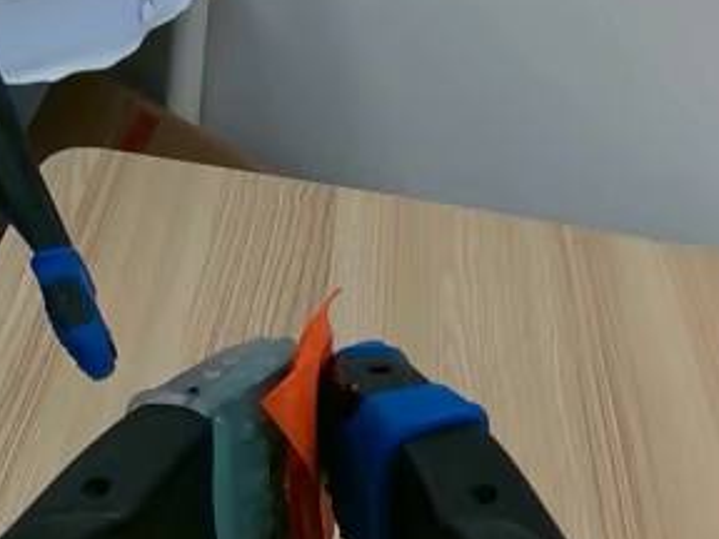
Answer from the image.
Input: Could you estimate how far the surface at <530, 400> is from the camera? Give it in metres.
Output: The surface at <530, 400> sits about 0.579 metres away.
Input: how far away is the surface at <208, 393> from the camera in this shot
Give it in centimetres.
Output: Roughly 10.8 centimetres.
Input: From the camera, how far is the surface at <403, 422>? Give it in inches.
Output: Estimated at 4.0 inches.
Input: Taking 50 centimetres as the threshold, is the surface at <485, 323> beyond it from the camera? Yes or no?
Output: yes
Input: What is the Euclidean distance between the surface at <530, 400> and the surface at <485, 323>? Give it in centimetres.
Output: ~7.0 centimetres
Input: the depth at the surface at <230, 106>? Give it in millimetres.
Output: 1070 millimetres, roughly.
